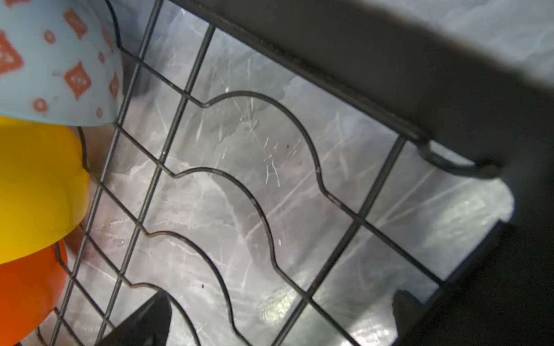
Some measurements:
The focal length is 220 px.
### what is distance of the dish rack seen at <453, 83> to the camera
84 mm

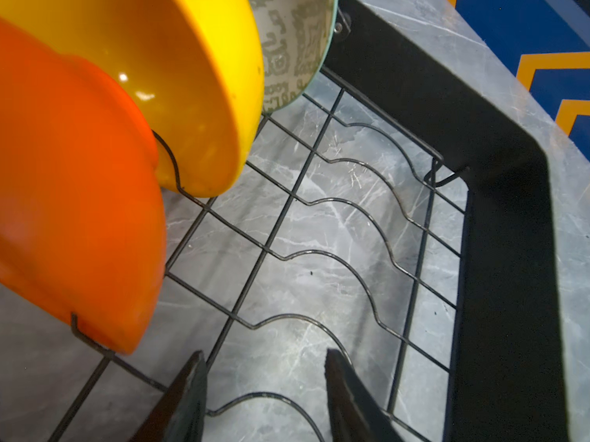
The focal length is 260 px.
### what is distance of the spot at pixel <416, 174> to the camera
241 mm

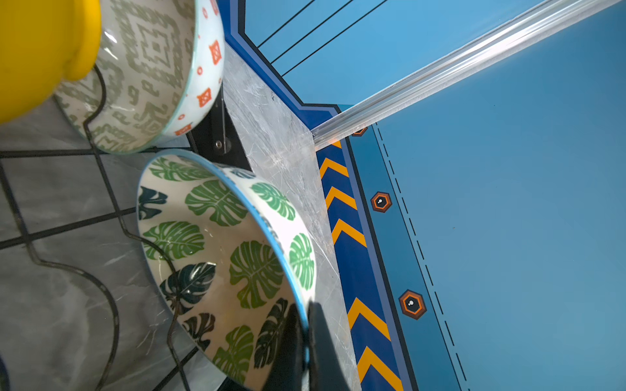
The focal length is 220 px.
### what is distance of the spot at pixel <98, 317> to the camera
123 mm

